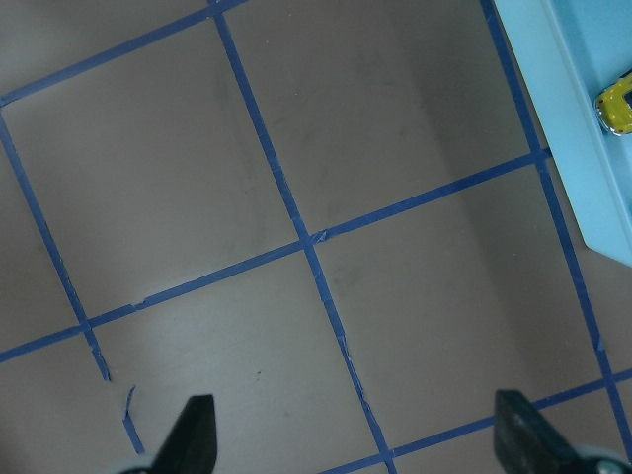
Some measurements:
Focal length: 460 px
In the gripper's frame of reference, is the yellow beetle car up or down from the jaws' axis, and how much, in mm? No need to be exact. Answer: 153 up
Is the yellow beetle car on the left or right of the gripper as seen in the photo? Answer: right
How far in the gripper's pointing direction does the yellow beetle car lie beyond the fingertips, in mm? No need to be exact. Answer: 256
